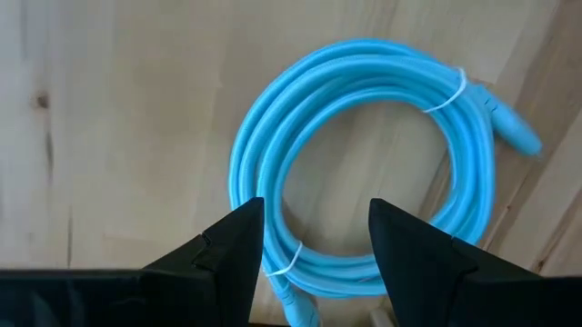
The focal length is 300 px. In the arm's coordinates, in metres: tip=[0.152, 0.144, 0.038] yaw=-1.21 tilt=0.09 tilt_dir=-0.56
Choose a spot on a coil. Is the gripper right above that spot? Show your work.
Coil: pixel (365, 82)
Going straight down, the gripper lands at: (304, 173)
Error right in the image ≈ 0.025 m
Error up in the image ≈ 0.047 m
Image right, in the arm's axes = (cos(yaw), sin(yaw)) = (cos(-1.21), sin(-1.21)) = (0.353, -0.936)
Image up, in the arm's axes = (-sin(yaw), cos(yaw)) = (0.936, 0.353)
Move = error right × image right + error up × image up = 0.025 × (0.353, -0.936) + 0.047 × (0.936, 0.353) = (0.053, -0.007) m
Goal = tip + move = (0.152, 0.144) + (0.053, -0.007) = (0.205, 0.137) m
Distance to move = √(0.053² + (-0.007)²) = 0.053 m
Lined up (within 0.02 m)? 0.053 ≥ 0.02, so no
